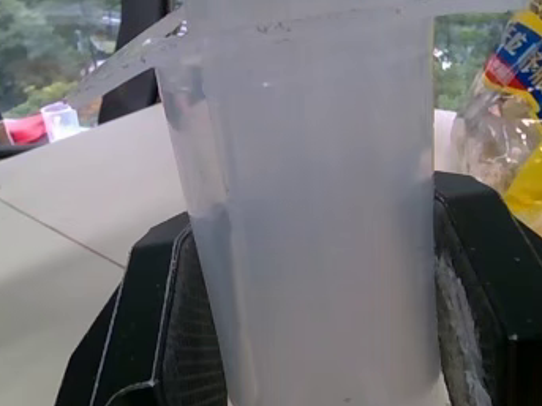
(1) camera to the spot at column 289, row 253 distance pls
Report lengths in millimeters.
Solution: Somewhere near 78 millimeters.
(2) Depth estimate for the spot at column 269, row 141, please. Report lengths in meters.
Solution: Looks like 0.074 meters.
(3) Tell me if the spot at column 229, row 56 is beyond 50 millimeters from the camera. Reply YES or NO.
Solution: YES
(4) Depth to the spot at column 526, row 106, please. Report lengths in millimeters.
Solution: That's 330 millimeters.
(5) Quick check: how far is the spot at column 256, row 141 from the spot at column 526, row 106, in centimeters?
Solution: About 29.3 centimeters apart.
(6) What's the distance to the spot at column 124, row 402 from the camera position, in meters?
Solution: Its depth is about 0.062 meters.
